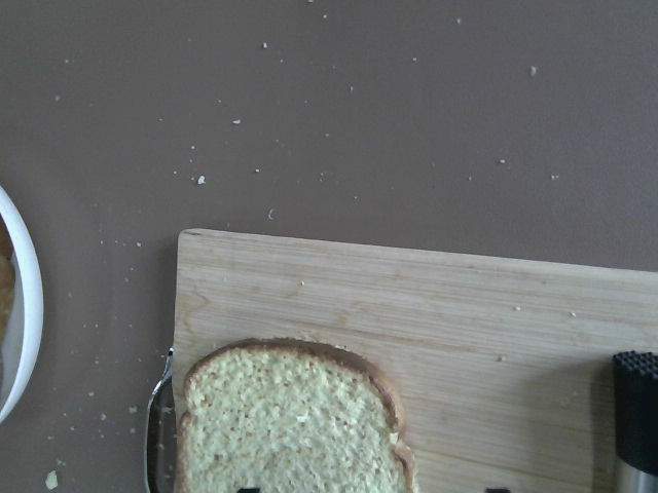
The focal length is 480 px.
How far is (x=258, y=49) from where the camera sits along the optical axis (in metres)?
0.244

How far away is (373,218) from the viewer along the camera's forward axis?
0.230 metres

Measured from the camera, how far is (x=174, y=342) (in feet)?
0.803

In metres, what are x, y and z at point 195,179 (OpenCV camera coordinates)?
(-0.073, -0.036, 0.258)

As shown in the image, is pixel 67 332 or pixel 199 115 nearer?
pixel 199 115

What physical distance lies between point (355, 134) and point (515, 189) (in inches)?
3.09

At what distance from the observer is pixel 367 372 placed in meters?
0.201

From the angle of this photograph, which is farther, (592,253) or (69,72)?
(69,72)

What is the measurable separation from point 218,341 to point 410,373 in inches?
3.77

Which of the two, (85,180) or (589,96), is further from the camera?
(85,180)

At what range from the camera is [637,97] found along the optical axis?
19.6 cm

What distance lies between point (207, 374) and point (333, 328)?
6.3 centimetres

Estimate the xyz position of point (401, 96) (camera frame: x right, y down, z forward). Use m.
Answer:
(0.034, -0.070, 0.224)

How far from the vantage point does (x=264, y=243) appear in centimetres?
22.9

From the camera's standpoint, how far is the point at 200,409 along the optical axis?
222 millimetres

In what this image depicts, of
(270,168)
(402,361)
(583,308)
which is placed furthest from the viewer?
(270,168)

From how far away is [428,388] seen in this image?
8.20 inches

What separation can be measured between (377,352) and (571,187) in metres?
0.111

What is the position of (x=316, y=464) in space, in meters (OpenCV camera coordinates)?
(-0.006, 0.096, 0.207)

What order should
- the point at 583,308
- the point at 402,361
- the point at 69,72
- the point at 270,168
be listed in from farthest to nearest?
the point at 69,72 > the point at 270,168 > the point at 402,361 > the point at 583,308

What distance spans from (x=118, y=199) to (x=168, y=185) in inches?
1.34

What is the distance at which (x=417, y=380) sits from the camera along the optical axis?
0.209 meters

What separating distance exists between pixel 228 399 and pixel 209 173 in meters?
0.117
